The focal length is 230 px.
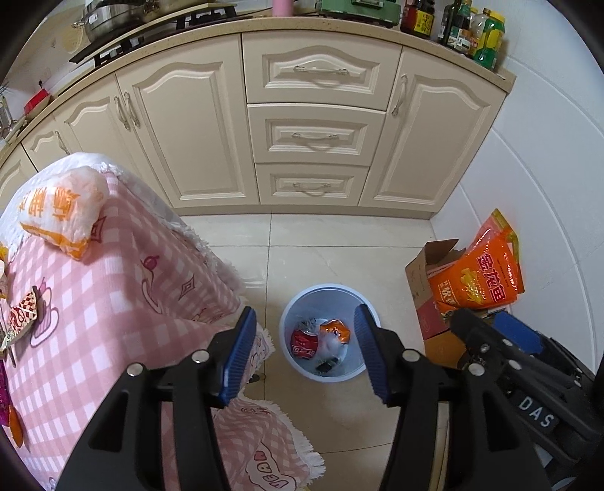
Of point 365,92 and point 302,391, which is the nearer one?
point 365,92

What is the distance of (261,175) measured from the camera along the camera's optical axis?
2.607 feet

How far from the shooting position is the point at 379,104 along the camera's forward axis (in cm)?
54.6

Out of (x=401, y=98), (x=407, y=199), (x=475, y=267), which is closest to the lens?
(x=401, y=98)

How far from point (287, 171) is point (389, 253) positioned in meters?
0.539

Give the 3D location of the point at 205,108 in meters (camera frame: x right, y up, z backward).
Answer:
(-0.288, 0.421, -0.538)

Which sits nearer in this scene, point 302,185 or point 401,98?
point 401,98

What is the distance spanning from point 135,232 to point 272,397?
71.7cm

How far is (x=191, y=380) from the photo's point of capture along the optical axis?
2.46 inches

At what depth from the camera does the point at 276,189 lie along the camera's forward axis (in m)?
0.866

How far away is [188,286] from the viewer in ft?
0.751

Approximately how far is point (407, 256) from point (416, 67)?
2.471 feet

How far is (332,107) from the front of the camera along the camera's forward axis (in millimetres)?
563

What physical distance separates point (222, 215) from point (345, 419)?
966 mm

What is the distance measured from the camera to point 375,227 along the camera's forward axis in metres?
1.009

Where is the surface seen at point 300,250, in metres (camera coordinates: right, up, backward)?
(-0.014, 0.008, -0.937)

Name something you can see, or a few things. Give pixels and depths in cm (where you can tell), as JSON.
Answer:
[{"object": "red can", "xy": [303, 342], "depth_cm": 71.0}, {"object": "light blue trash bin", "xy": [291, 321]}, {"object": "dark packet", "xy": [326, 364], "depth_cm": 68.4}, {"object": "orange bag", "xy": [479, 279], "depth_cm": 58.9}, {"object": "pink checked tablecloth", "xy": [113, 301], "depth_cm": 9.0}, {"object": "orange wrapper", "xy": [333, 329], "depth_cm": 73.1}]

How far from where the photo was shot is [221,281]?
33.2cm
